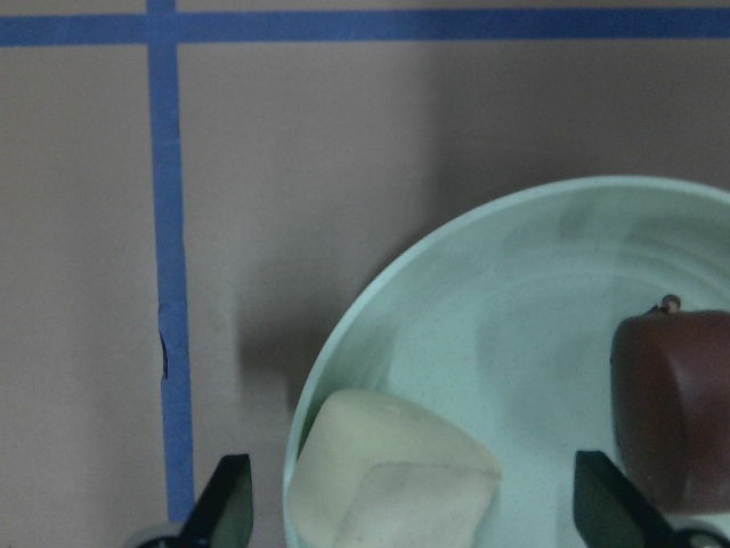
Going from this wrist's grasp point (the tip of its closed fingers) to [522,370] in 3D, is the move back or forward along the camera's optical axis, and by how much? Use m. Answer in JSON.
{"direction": "forward", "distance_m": 0.021}

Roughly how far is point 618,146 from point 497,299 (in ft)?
0.22

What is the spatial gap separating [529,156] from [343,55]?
0.233 feet

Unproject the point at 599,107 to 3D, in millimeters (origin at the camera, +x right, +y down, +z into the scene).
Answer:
(77, -55, 177)

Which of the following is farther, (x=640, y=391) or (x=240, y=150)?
(x=240, y=150)

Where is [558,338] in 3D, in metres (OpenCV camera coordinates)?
(0.064, 0.022, 0.181)

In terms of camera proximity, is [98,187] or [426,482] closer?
[426,482]

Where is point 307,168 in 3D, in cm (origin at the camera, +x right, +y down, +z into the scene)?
(-2.1, -3.6, 18.0)

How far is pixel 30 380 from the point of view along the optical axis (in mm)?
188

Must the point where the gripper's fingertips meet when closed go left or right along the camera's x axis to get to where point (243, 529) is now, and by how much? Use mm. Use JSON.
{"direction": "left", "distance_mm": 45}

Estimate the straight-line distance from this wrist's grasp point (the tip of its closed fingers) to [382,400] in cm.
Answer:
2.1

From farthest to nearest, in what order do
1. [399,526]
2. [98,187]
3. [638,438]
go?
1. [98,187]
2. [638,438]
3. [399,526]

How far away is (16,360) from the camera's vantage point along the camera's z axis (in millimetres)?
188

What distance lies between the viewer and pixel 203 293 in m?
0.18

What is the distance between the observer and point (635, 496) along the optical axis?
0.12m

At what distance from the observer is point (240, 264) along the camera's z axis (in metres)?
0.18

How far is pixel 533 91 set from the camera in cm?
17.6

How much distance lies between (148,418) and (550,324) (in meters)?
0.14

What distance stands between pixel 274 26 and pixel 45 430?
16.4cm

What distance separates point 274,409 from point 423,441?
0.06m

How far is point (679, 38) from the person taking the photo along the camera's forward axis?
17.4cm

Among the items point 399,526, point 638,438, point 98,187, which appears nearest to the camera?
point 399,526

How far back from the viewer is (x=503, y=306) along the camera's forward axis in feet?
0.59

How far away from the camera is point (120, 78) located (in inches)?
7.00

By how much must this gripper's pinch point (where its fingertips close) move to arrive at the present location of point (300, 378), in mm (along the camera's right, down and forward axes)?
(-36, -21, 26)

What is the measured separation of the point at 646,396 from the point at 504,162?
0.280ft

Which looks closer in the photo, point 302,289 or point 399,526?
point 399,526
